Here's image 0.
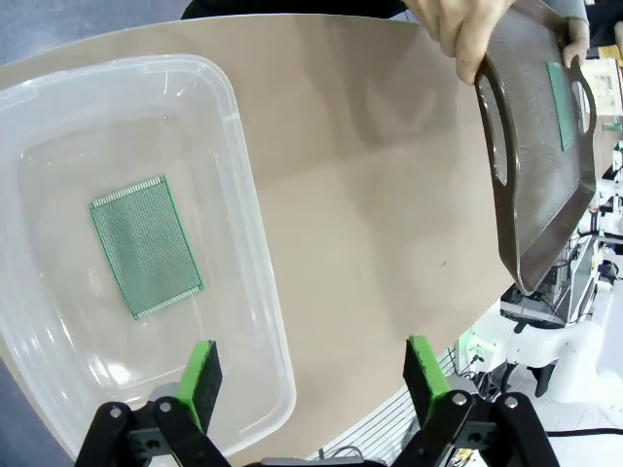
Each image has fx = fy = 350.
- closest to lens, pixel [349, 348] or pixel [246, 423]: pixel [246, 423]
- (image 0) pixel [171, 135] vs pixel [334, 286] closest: pixel [171, 135]
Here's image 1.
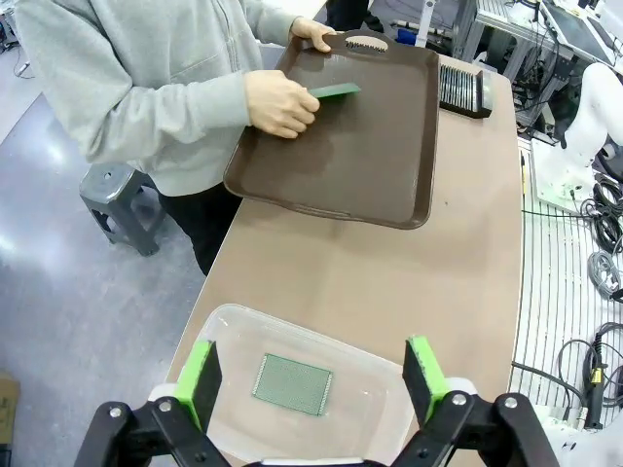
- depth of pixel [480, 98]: 0.814 m
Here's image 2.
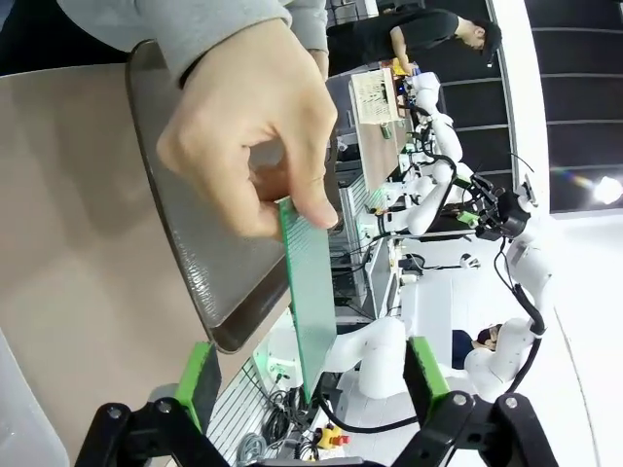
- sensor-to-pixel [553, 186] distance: 4.865 m
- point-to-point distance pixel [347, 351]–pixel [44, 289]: 0.787 m
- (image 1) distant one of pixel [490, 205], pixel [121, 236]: pixel [121, 236]
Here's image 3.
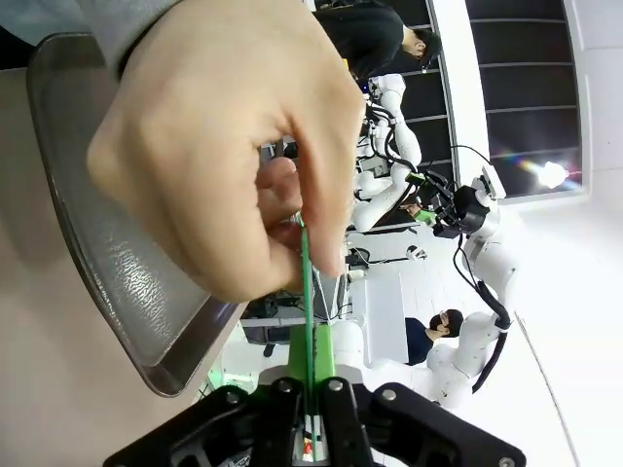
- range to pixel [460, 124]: 5.179 m
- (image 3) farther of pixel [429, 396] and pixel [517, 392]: pixel [517, 392]
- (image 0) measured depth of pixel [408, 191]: 0.504 m
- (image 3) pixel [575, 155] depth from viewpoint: 4.847 m
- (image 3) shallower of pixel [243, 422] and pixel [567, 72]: pixel [243, 422]
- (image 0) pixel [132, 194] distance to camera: 0.294 m
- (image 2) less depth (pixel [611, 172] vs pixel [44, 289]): pixel [44, 289]
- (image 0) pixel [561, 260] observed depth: 1.583 m
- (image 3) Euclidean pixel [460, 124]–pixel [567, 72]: 2.270 m
